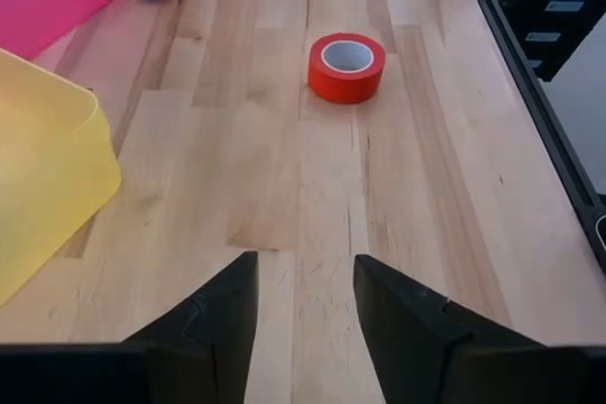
Please say if the red roll at (x=347, y=67) is on the left or right of the tool.

It's right for the red roll at (x=347, y=67).

tcp to the red roll at (x=347, y=67) along the approach axis, how far
[inches]

8.9 inches more.

vertical offset, wrist-cam image, gripper line to the red roll at (x=347, y=67)
[inches]

About 2.4 inches up.

